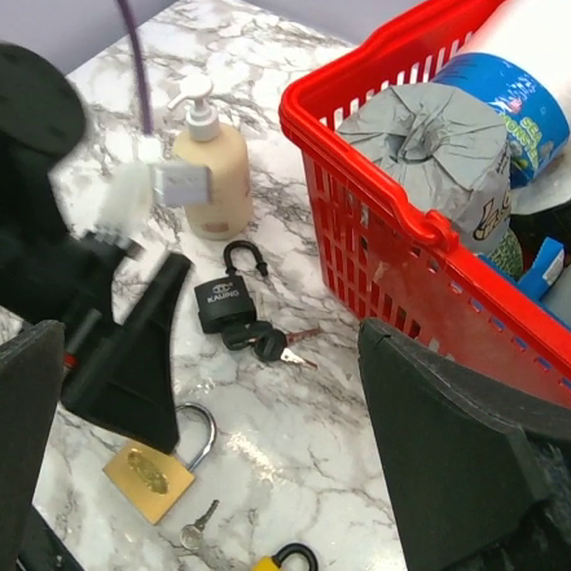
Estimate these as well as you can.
What's the forward offset of the black key at [236, 337] from the fingertips along the tool axis in centimetres? Answer in a sentence.
I'd say 18.2cm.
Distance the end effector must still advance to draw even with the cream pump bottle at [214, 144] in centimetres? Tell me briefly.
31.9cm or so.
How far should you strafe to line up with the black lock at [224, 302] in centimetres? Answer in a sentence.
That's 0.2cm right.
Measured only along the gripper's pointing direction, how far away from the fingertips is the black lock at [224, 302] in centimetres? Tell me briefly.
21.6cm forward.
Lateral offset direction of the black key at [236, 337] relative to the TCP: left or right? Answer in a sentence.
I'd say right.
How far left or right should I steer the arm to line up with the brass padlock at [150, 477] in centimetres? Tell me briefly.
Something like 6.1cm left.
Robot, how far forward along the gripper's axis is the brass padlock at [150, 477] from your fingertips in centimetres? Tell me briefly.
5.9cm.
